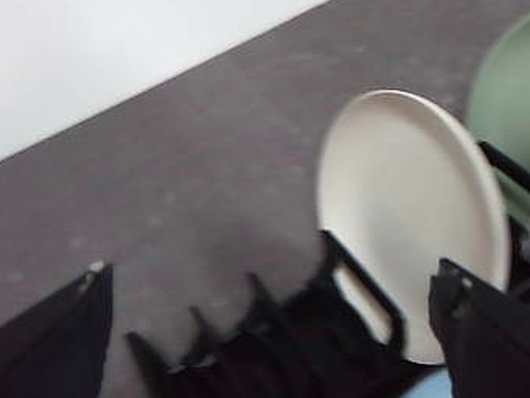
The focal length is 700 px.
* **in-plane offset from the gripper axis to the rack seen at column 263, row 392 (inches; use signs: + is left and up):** 0.3, -11.7
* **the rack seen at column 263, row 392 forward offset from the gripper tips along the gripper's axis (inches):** 12.8
